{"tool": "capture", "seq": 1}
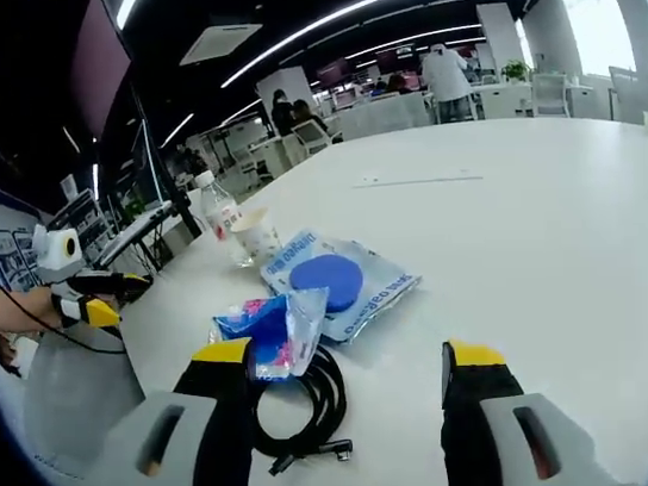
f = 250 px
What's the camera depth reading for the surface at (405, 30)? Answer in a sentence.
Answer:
I'd say 3723 mm.
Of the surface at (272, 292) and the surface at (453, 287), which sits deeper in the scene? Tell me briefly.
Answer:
the surface at (272, 292)
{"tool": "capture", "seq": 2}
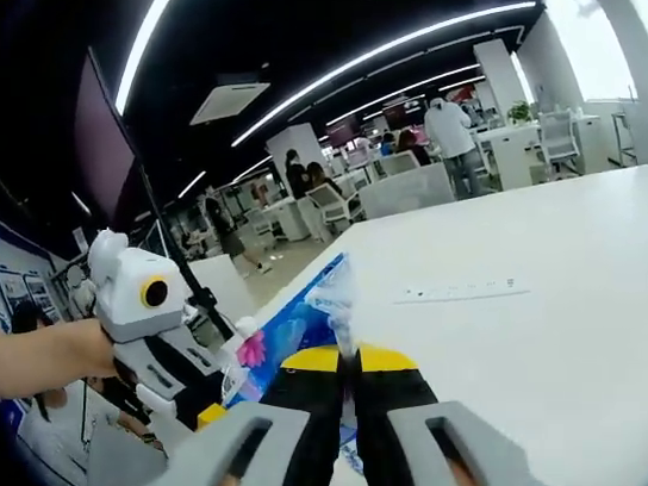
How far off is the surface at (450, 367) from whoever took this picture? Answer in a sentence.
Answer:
That's 310 mm.
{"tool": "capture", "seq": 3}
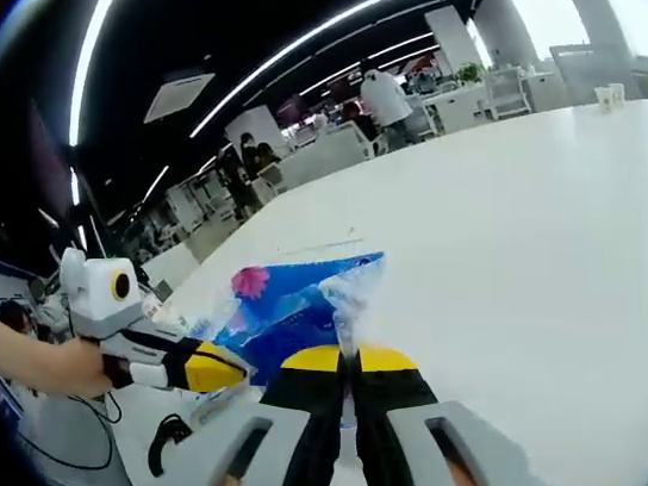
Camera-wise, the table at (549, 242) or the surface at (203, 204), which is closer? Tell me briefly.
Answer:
The table at (549, 242), it seems.
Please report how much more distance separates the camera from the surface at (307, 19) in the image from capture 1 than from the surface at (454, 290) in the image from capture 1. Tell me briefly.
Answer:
2707 mm more distance.
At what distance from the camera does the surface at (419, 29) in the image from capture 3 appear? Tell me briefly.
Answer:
Roughly 3496 mm from the viewpoint.
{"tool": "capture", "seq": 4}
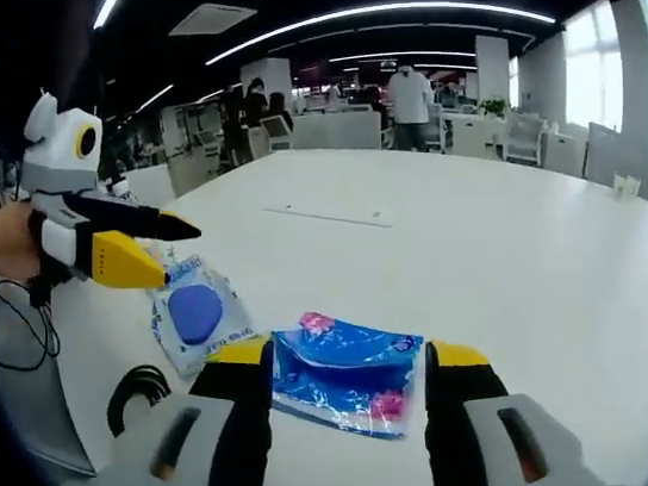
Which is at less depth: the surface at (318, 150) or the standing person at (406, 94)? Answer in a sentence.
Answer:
That's the surface at (318, 150).
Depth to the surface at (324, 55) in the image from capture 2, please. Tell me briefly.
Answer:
Depth: 3035 mm.
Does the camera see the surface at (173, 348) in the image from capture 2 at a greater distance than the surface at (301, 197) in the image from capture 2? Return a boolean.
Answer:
False
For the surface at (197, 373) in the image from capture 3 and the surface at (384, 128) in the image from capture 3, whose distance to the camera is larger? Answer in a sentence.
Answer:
The more distant is the surface at (384, 128) in the image from capture 3.
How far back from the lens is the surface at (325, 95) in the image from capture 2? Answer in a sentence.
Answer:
The camera is 4447 mm from the surface at (325, 95) in the image from capture 2.
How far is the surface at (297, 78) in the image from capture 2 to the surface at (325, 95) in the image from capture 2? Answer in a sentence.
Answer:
That's roughly 1100 mm.
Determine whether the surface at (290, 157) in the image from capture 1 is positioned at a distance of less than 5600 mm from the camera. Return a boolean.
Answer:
True
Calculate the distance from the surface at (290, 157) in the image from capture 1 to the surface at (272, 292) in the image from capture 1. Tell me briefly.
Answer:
Around 3702 mm.
